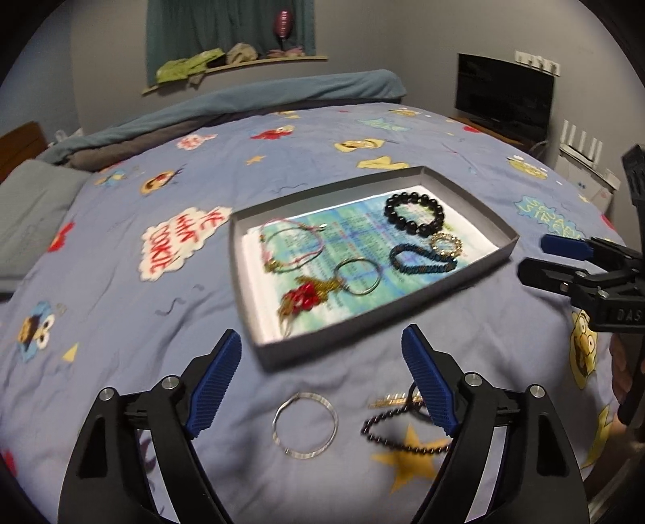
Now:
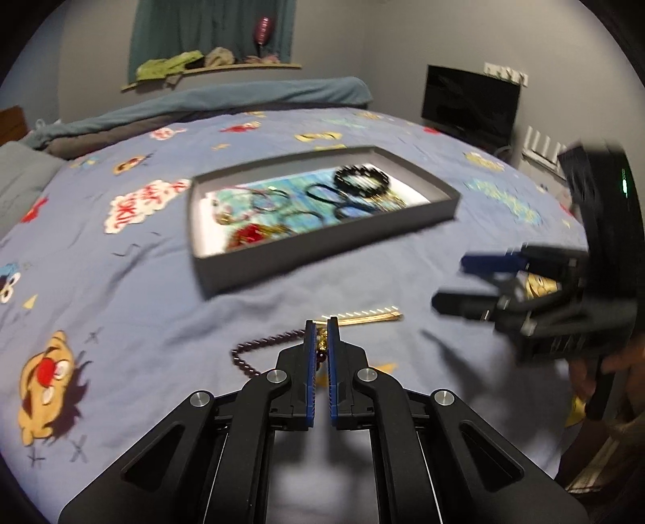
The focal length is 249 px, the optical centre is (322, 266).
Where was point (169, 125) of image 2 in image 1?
[196, 131]
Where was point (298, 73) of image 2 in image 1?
[325, 66]
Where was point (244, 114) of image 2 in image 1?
[275, 114]
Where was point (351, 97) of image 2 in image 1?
[384, 91]
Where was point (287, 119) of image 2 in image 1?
[322, 121]
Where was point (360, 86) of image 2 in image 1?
[392, 79]
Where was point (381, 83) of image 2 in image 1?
[410, 72]
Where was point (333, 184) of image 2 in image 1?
[385, 216]
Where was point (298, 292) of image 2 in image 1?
[362, 369]
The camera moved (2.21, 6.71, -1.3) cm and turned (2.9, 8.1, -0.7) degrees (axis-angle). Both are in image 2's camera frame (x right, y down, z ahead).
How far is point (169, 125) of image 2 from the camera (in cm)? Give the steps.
Match in image 1: (196, 131)
Lens distortion: too large to triangulate
Estimated depth ~ 73.3 cm
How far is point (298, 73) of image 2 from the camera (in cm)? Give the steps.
Match in image 1: (325, 66)
Lens distortion: too large to triangulate
Estimated depth ~ 180.9 cm
